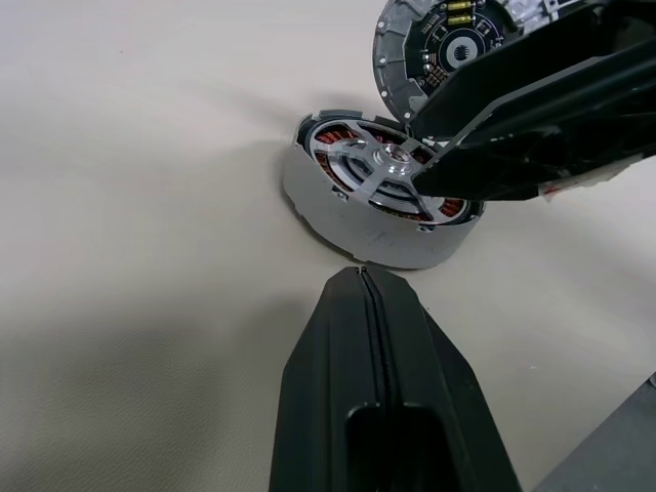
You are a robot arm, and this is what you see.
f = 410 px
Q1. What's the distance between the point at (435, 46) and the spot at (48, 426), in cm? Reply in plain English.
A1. Approximately 17.9 cm.

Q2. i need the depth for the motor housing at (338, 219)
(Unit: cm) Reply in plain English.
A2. 15.2 cm.

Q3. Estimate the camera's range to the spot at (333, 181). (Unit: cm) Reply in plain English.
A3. Roughly 14.9 cm.

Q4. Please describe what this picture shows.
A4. Black gripper jaws are positioned near a round, silver-coloured motor-like part with copper-coloured windings, which rests on a pale surface beside a round part bearing a dark circuit board.

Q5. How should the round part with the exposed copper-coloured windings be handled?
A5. It should be gripped gently by its outer rim, without touching the exposed windings.

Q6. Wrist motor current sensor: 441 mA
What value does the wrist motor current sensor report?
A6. The wrist motor current sensor reports 441 mA.

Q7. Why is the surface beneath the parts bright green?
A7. The surface is not bright green; it is a pale, greyish-beige colour.

